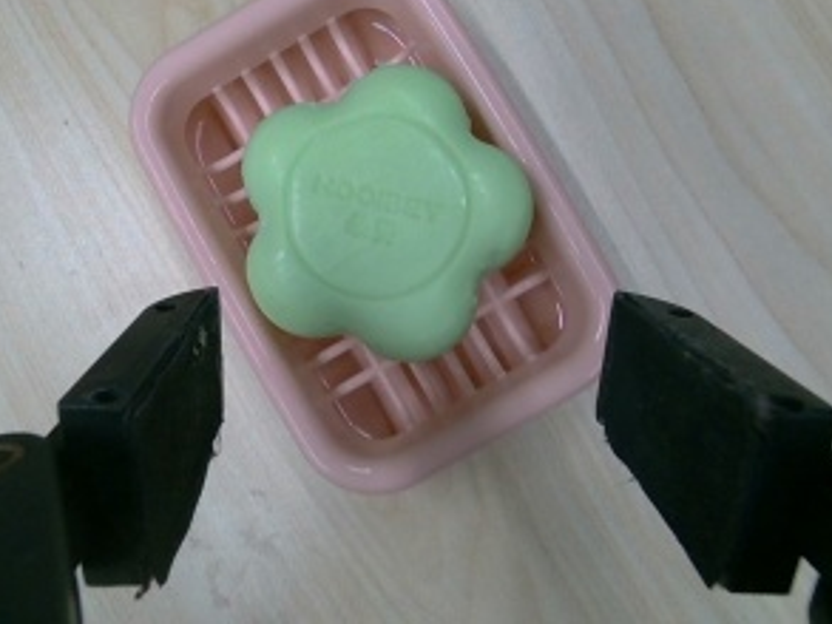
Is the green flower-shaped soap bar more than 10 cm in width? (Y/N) N
